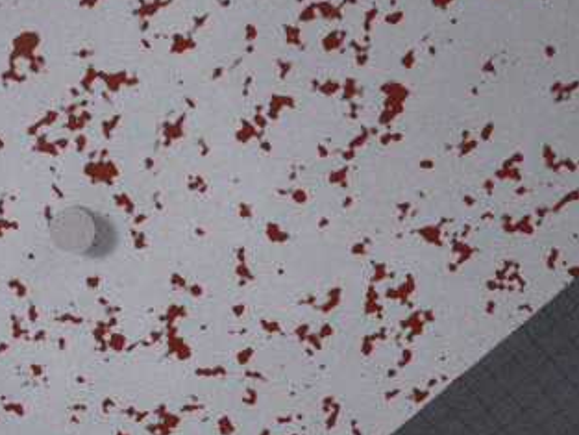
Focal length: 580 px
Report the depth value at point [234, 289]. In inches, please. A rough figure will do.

about 10 in

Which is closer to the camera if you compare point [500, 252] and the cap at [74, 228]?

the cap at [74, 228]

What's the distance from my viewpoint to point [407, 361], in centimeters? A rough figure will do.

about 27 cm

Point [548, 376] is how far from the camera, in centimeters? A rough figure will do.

about 134 cm

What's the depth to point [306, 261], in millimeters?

about 261 mm

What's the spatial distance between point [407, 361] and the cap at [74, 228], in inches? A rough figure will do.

about 6 in

